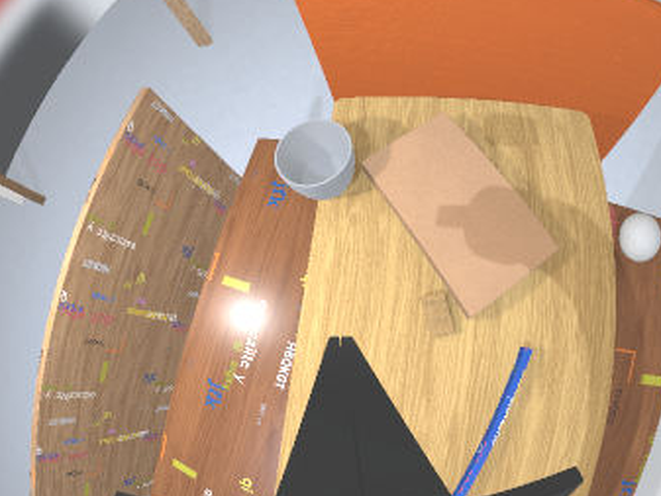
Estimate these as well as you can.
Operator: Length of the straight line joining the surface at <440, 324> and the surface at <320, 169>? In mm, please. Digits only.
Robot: 280
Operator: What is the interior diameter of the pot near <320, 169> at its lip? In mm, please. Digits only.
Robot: 100
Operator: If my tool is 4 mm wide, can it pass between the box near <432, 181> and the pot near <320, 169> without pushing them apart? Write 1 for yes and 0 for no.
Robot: 1
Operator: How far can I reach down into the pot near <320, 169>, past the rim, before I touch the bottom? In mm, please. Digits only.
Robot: 71
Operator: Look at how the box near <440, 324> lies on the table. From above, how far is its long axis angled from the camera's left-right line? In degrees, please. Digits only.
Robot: 78
